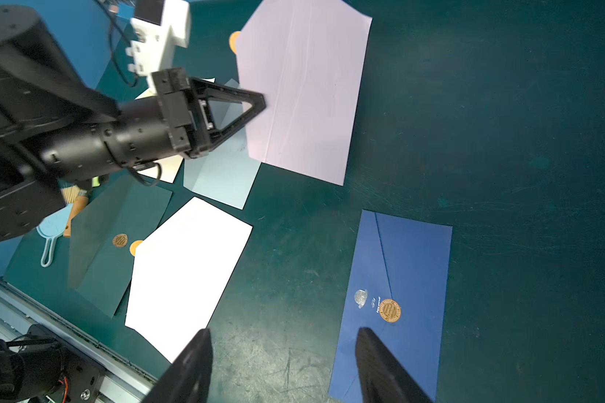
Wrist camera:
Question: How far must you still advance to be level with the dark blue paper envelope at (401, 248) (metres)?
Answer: Approx. 0.205 m

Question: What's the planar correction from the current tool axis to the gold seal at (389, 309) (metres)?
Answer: 0.137 m right, 0.159 m down

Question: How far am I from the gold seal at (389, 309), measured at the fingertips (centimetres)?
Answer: Approx. 26.4 cm

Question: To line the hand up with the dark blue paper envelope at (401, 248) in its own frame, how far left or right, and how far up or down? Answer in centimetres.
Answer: 16.0 cm right, 10.5 cm down

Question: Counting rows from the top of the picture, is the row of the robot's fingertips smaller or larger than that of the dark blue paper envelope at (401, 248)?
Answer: Larger

